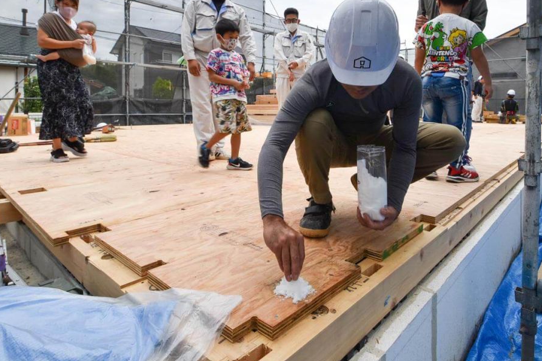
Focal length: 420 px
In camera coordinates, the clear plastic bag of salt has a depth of 4.4 ft.
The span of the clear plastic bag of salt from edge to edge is 0.3 ft.
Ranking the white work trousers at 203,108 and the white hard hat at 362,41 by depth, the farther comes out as the white work trousers.
